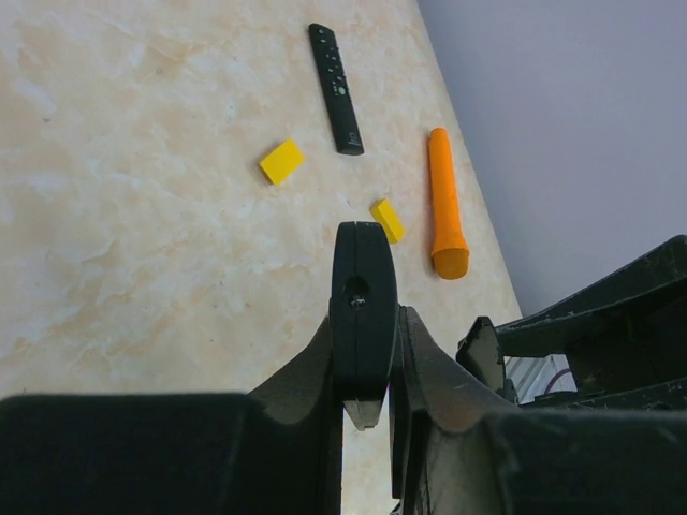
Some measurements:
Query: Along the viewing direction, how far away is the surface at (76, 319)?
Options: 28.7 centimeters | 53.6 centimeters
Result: 28.7 centimeters
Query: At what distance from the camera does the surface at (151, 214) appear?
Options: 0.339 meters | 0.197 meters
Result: 0.339 meters
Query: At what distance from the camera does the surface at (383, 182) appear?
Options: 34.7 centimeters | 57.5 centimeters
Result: 57.5 centimeters
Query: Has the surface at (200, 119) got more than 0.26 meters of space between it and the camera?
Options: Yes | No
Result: Yes
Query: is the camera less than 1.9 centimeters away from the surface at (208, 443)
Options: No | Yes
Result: No
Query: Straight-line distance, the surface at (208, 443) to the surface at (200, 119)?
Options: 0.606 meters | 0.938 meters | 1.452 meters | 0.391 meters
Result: 0.391 meters
